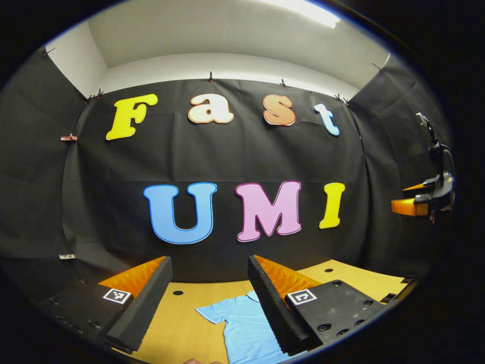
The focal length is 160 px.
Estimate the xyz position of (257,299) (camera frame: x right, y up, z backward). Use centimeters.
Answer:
(10.2, -60.0, -55.5)

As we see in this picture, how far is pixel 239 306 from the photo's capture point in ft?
1.64

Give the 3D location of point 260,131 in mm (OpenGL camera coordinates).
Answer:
(108, 313, -834)

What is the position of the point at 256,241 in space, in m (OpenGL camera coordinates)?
(0.075, -0.329, -0.748)

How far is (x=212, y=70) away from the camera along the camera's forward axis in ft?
3.14

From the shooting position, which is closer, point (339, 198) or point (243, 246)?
point (243, 246)

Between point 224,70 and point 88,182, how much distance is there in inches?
50.57

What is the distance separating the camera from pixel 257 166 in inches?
30.69

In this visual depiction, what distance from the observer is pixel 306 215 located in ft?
2.67

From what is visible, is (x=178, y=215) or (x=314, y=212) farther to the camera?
(x=314, y=212)

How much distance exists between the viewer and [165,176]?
0.66 meters

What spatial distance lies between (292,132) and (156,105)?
78.2 centimetres

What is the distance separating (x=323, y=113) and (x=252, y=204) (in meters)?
0.89

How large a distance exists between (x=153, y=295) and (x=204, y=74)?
52.60 inches

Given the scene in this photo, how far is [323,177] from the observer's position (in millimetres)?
855

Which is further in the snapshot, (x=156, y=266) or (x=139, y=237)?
(x=139, y=237)

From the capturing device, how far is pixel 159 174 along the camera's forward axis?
25.77 inches

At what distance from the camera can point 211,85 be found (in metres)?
0.84

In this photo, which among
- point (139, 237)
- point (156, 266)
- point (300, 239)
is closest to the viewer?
point (156, 266)

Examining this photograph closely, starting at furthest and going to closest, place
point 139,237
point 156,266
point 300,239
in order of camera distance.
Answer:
point 300,239 > point 139,237 > point 156,266

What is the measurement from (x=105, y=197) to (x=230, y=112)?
0.85 meters

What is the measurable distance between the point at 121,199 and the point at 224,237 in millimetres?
537

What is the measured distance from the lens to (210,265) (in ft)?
2.29
